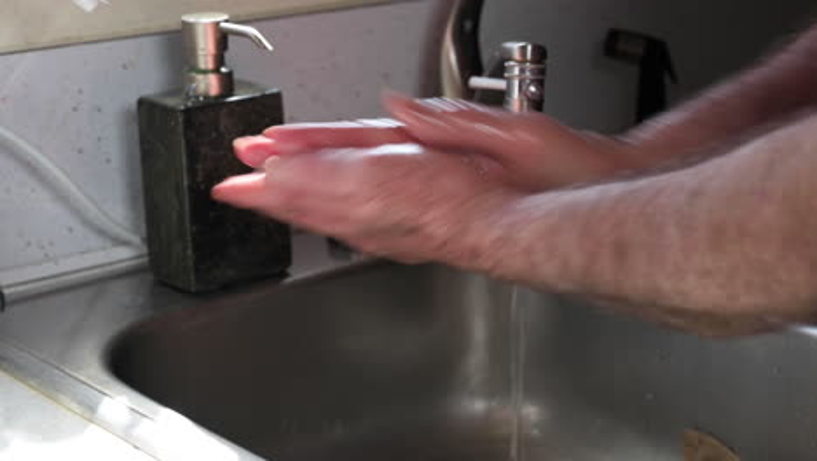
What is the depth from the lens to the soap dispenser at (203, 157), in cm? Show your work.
Opposite edges: (203, 12), (217, 289)
Real size across the line of sight ≈ 20.8 cm
Size in the image = √((217 − 203)² + (289 − 12)²) = 277 px
Focal length ≈ 1410 px
Distance from the camera = focal length × real size / size in the image = 1410 × 20.8 / 277 = 105.9 cm
